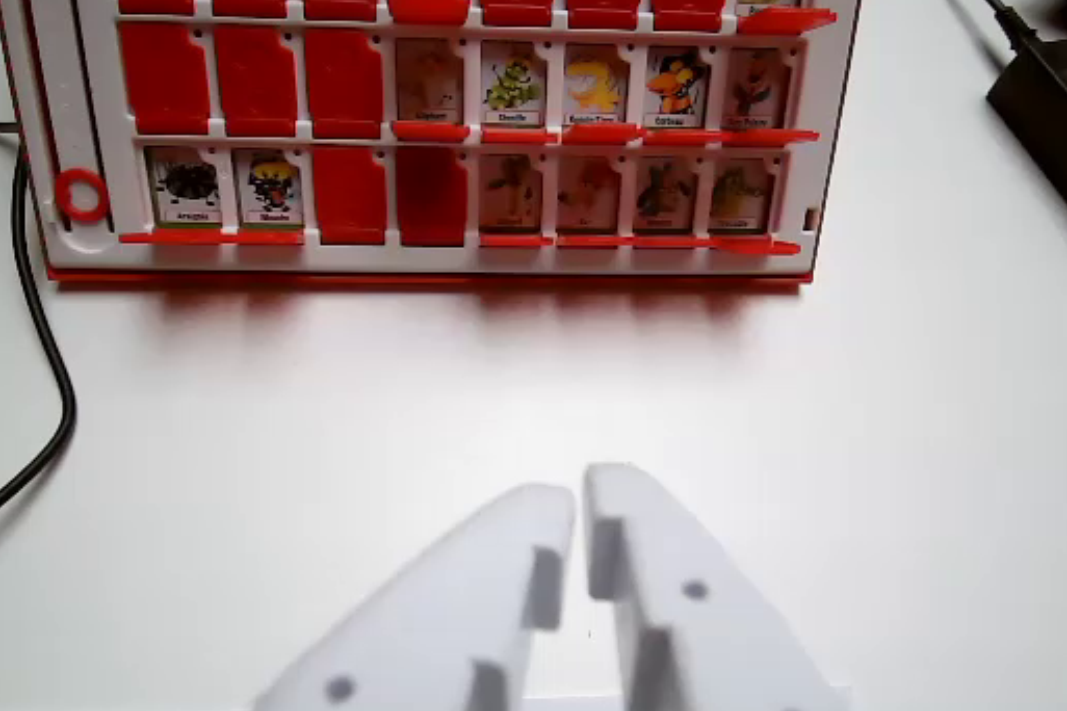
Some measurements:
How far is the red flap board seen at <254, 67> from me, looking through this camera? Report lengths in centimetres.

about 26.1 cm

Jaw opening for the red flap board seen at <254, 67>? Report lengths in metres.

about 0.027 m

